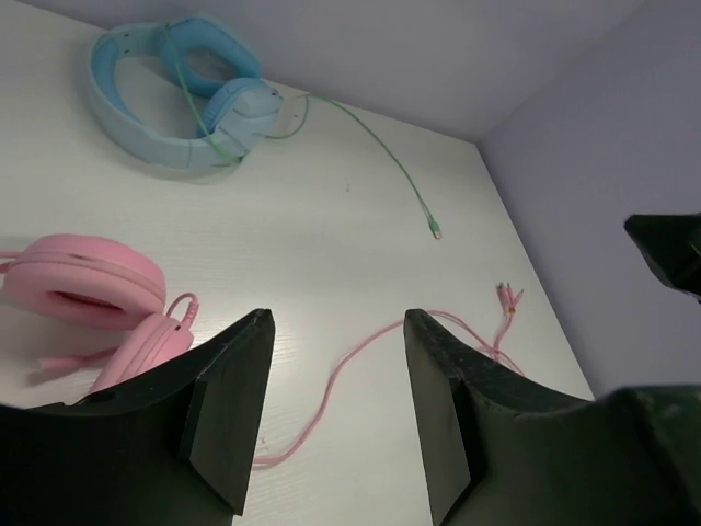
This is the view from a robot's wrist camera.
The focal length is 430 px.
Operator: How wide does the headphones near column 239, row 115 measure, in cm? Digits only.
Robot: 18.6
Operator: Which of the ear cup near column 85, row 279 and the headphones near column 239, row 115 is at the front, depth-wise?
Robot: ear cup
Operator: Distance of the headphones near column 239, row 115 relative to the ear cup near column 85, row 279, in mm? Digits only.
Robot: 256
